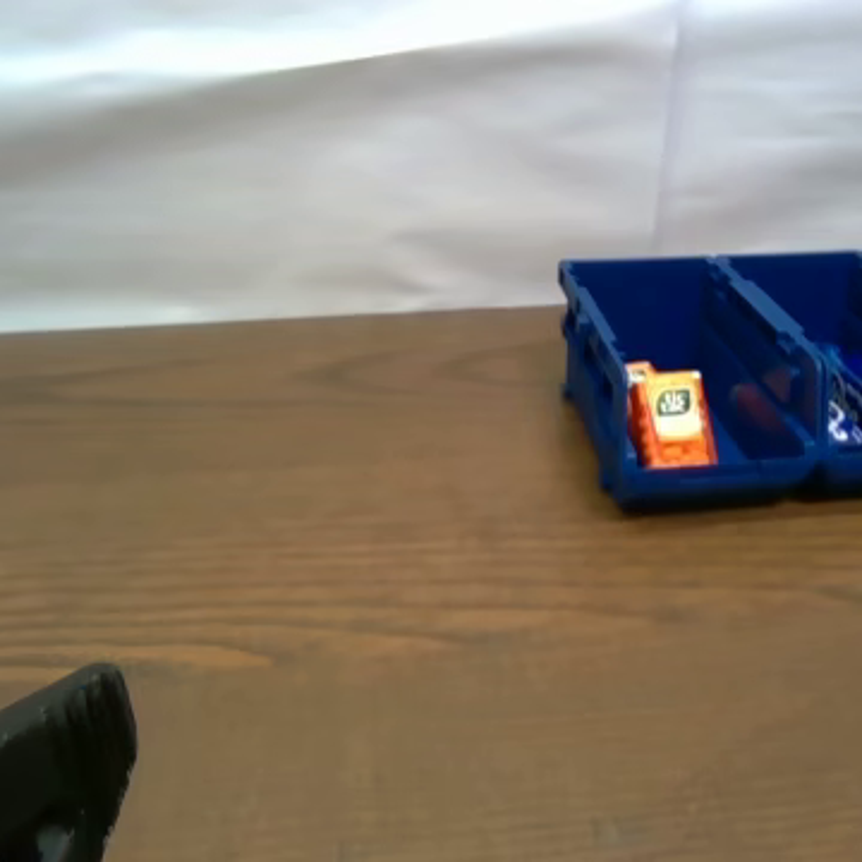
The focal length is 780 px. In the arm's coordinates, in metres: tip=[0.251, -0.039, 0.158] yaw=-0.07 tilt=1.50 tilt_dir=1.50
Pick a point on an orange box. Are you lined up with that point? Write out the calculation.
Orange box: at (669, 408)
Going straight down, the gripper lands: below the picture
Offset right in the picture ≈ 0.075 m
Offset up in the picture ≈ 0.290 m
Picture right, in the arm's axes = (cos(yaw), sin(yaw)) = (cos(-0.07), sin(-0.07)) = (0.998, -0.070)
Picture up, in the arm's axes = (-sin(yaw), cos(yaw)) = (0.070, 0.998)
Move = offset right × picture right + offset up × picture up = 0.075 × (0.998, -0.070) + 0.290 × (0.070, 0.998) = (0.095, 0.284) m
New position = tip + move = (0.251, -0.039) + (0.095, 0.284) = (0.346, 0.245) m
Length of the move = √(0.095² + 0.284²) = 0.299 m
Lined up (within 0.02 m)? 0.299 ≥ 0.02, so no
